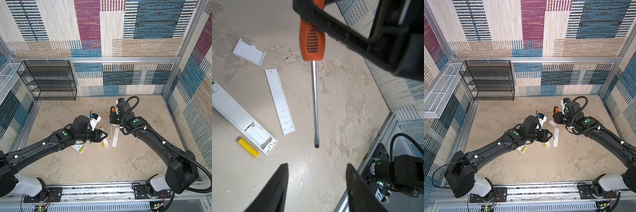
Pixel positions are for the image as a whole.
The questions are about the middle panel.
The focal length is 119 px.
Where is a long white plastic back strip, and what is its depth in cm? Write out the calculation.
Pixel: (279, 101)
Edge pixels: (270, 68), (289, 132)
Apparent size = sqrt((289 - 270)^2 + (132 - 68)^2) = 67 px
Actual size: about 15.1 cm
Depth = focal length * actual size / apparent size = 119 * 15.1 / 67 = 26.8 cm
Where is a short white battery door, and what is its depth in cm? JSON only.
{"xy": [249, 52], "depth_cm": 27.1}
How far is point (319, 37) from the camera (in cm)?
10.3
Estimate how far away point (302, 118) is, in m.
0.308
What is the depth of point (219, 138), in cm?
20.8
